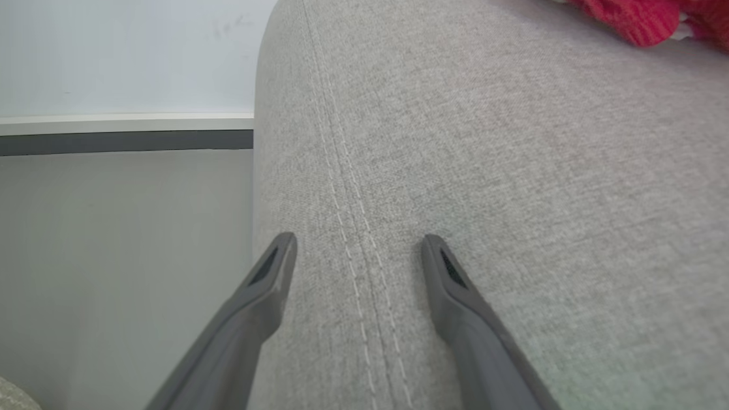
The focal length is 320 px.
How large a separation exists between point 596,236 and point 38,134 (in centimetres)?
70.0

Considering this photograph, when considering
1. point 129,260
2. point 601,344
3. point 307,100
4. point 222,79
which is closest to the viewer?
point 601,344

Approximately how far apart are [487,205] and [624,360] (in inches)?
1.97

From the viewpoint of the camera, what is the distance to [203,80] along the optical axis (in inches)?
19.13

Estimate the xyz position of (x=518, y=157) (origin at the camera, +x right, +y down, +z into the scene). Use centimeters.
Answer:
(5.0, -1.6, 10.6)

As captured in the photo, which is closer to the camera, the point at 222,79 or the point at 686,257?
the point at 686,257

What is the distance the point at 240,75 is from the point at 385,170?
463 millimetres

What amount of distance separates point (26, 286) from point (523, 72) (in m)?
0.55

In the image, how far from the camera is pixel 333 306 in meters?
0.10

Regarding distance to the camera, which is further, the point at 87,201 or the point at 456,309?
the point at 87,201

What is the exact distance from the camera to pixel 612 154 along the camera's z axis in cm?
10.3

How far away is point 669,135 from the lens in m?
0.11

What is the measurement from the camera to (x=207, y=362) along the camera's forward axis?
0.06 meters

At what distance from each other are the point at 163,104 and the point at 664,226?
596 millimetres

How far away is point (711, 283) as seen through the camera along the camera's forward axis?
76mm

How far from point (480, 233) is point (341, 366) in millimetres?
55

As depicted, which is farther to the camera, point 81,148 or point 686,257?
point 81,148

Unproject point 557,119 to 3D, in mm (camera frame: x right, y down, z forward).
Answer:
(68, -30, 114)

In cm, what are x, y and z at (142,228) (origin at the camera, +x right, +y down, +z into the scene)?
(-31.5, 3.3, 44.4)

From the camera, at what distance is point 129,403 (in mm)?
311

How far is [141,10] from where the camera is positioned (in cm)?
40.1

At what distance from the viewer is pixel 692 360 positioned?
67 millimetres

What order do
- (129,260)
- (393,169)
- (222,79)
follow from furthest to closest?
(222,79)
(129,260)
(393,169)
